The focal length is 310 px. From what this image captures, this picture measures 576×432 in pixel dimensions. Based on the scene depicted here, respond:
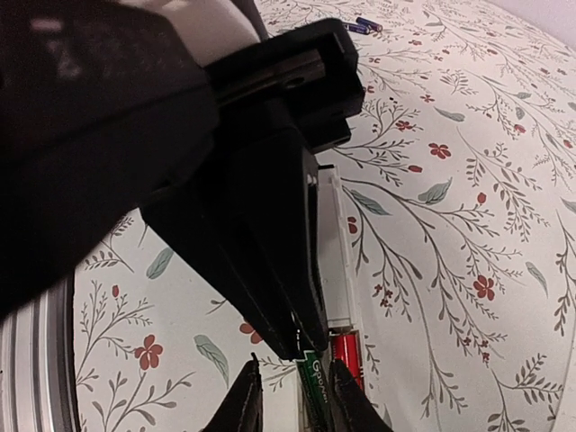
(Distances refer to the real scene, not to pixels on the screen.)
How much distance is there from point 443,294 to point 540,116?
218mm

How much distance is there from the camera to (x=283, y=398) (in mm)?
124

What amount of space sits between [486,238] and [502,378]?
0.265ft

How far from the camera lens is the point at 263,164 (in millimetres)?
82

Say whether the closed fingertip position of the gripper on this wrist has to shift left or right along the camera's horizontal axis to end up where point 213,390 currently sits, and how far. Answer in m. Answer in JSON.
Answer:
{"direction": "left", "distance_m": 0.038}

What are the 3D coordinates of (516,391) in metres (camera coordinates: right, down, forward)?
(0.111, 0.087, 0.104)

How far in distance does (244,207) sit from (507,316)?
14.5 centimetres

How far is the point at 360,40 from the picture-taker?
321 millimetres

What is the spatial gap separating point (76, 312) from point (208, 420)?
0.373ft

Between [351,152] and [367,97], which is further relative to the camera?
[367,97]

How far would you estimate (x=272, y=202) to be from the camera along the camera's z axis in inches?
3.36

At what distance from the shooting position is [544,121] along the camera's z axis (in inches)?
8.18

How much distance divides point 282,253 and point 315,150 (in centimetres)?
5.8

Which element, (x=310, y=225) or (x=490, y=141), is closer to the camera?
(x=310, y=225)

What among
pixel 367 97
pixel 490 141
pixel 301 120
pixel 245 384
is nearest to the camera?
pixel 245 384

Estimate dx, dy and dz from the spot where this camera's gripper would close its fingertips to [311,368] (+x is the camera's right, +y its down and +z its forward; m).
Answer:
(0.007, 0.005, 0.011)

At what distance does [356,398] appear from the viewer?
6.8 cm

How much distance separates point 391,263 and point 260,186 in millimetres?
102

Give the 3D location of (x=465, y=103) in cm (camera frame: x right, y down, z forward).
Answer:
(15.7, -9.9, 23.0)

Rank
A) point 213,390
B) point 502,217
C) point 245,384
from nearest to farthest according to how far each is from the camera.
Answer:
point 245,384 < point 213,390 < point 502,217

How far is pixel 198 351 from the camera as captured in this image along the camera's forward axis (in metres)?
0.142

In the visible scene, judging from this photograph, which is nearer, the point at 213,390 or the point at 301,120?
the point at 301,120

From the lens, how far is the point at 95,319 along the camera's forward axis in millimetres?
158

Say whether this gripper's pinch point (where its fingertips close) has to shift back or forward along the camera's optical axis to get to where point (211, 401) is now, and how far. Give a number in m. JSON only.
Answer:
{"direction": "forward", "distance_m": 0.032}

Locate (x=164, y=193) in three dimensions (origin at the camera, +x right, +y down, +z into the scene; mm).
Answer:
(-37, -6, 85)

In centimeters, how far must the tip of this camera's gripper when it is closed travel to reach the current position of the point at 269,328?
1.7

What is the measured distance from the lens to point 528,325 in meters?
0.121
